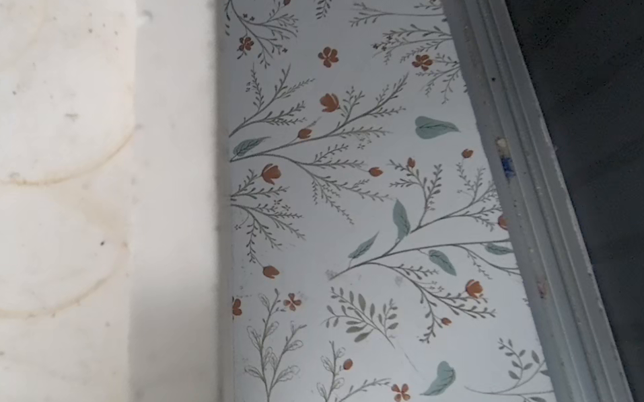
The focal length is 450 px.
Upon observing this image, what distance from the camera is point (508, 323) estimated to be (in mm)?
367

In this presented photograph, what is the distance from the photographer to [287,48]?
0.408m

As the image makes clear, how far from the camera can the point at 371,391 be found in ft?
1.106

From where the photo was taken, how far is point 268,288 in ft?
1.135

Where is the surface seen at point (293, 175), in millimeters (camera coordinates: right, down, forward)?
(-27, -19, 375)

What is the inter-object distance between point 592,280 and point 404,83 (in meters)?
0.210

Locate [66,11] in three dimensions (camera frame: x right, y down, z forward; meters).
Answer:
(-0.069, -0.049, 0.113)

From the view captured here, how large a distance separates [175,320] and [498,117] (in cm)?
40.7

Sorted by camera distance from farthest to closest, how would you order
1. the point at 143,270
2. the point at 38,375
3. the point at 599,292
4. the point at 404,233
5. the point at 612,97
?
the point at 599,292
the point at 612,97
the point at 404,233
the point at 38,375
the point at 143,270

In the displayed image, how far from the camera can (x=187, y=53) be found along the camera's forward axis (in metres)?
0.080

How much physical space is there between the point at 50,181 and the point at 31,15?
4.6 centimetres

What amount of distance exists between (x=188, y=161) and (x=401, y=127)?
33.8 centimetres

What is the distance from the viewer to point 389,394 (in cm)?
33.9

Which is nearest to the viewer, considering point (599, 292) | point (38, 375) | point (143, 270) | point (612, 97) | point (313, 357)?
point (143, 270)

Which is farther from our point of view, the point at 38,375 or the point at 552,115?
the point at 552,115

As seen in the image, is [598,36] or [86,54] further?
[598,36]

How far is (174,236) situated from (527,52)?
464 mm

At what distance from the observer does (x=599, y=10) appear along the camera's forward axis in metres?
0.401

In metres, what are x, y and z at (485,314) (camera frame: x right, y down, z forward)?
(0.110, 0.078, 0.366)

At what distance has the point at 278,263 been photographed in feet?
1.157

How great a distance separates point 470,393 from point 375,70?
24.3cm

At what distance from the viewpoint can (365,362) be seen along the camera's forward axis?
34.2cm

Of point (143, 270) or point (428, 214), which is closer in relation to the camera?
point (143, 270)
